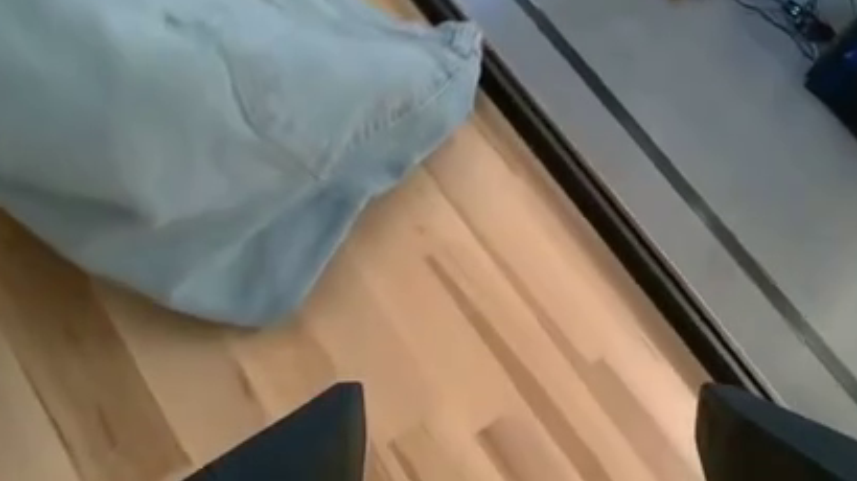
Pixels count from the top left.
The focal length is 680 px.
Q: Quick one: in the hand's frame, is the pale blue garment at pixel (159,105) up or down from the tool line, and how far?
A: up: 3.0 cm
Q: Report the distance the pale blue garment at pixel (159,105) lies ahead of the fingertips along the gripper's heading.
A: ~20.0 cm
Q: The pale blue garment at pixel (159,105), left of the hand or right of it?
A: left
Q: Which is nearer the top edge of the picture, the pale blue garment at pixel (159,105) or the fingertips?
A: the pale blue garment at pixel (159,105)
